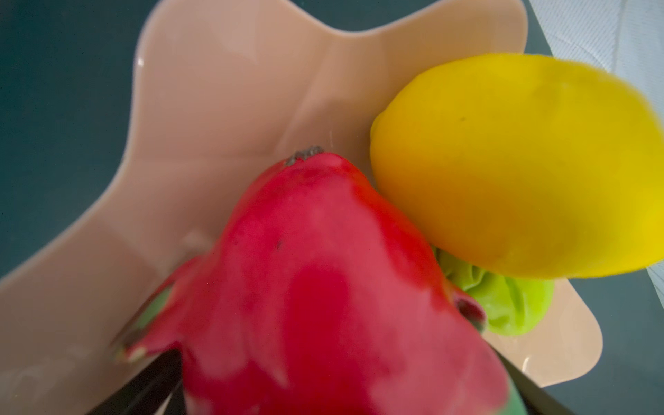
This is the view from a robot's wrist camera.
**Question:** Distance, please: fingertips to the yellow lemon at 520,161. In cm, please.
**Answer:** 8.6 cm

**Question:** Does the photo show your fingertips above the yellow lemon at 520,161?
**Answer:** no

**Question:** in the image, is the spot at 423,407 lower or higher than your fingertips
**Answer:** lower

